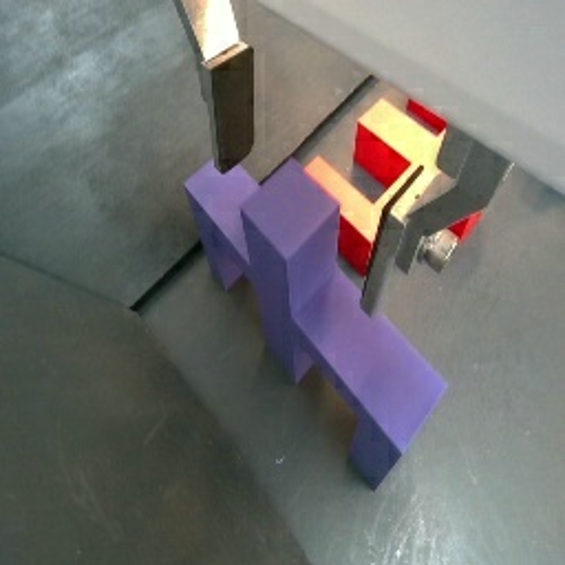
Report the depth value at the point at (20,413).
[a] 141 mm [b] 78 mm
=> a
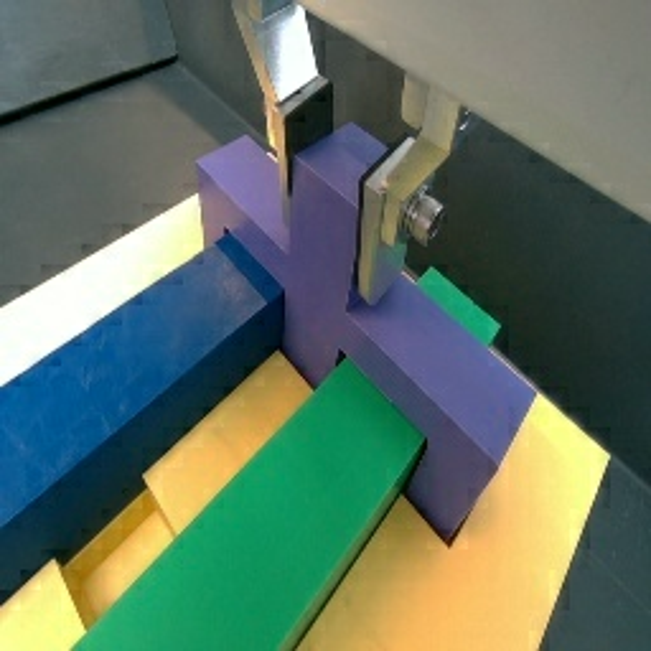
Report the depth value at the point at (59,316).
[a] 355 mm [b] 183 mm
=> b
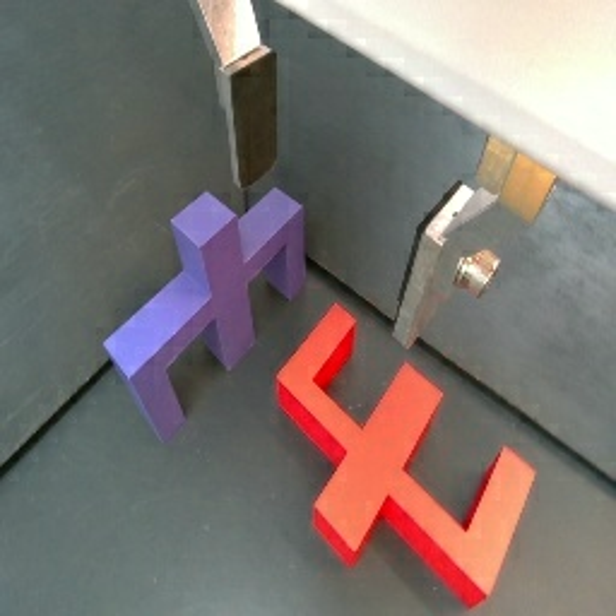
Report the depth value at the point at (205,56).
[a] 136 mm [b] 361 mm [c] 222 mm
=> b
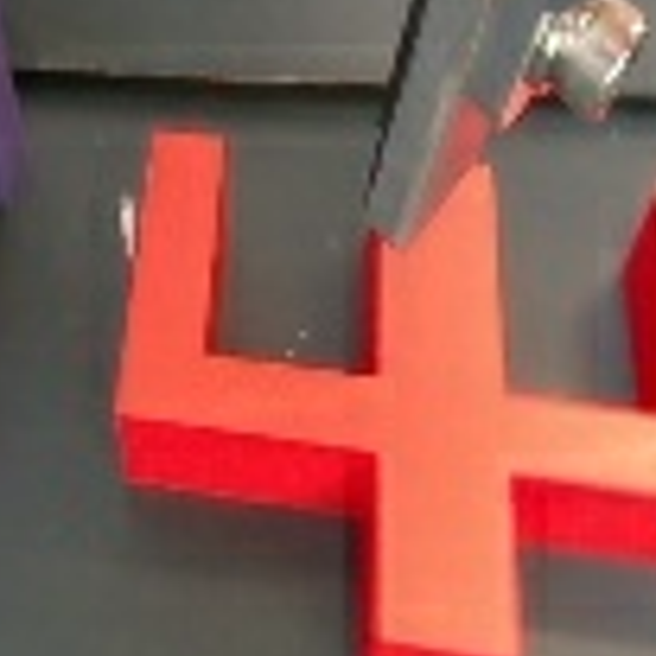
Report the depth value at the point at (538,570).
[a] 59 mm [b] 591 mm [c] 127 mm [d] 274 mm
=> d
